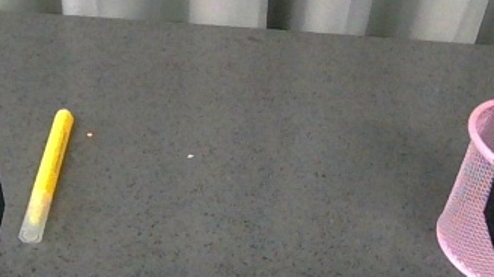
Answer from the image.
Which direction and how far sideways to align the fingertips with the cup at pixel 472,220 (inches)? 7.0 inches to the right
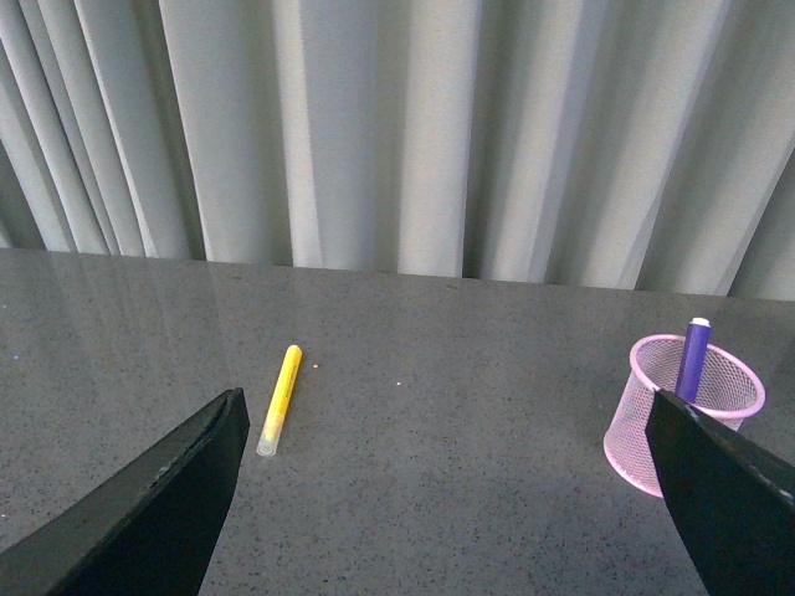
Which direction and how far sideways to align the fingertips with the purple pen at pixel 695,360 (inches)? 8.6 inches to the right
